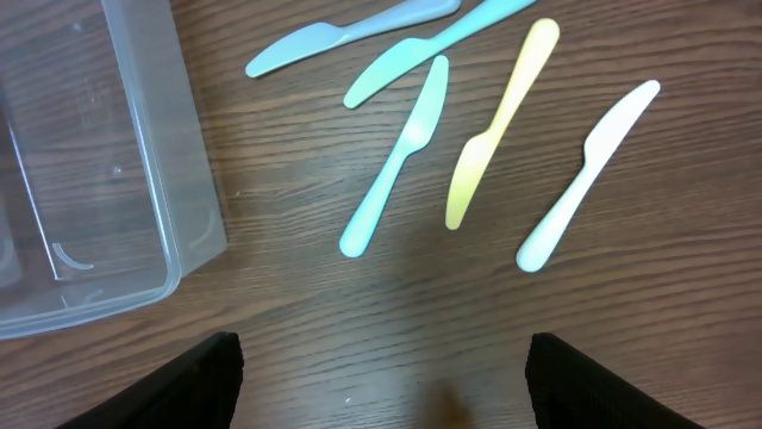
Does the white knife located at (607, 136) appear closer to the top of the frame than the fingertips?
yes
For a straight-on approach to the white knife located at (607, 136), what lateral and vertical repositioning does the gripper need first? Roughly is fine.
right 175 mm, then up 2 mm
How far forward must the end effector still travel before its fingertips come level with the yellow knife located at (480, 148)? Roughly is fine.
about 221 mm
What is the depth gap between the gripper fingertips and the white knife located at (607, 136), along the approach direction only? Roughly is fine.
about 222 mm
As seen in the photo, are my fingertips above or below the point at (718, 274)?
below
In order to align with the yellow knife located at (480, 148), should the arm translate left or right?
right
